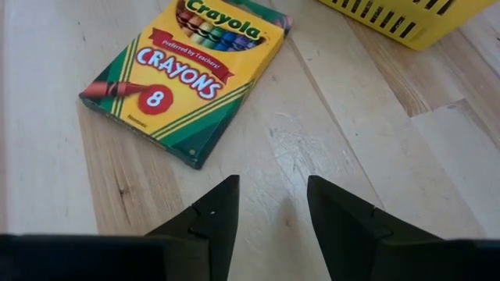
Input: For the yellow bin at (416, 22), the stationary target, which direction must the crayon box at (173, 88) be moved horizontally in the image?
Output: Right
Input: The direction from the yellow bin at (416, 22) to the crayon box at (173, 88) in the image: down or up?
Output: Down
Input: Does 90 mm of forward motion overshoot the yellow bin at (416, 22), in terms of where the gripper's fingertips end up? (Y/N)
Output: Y
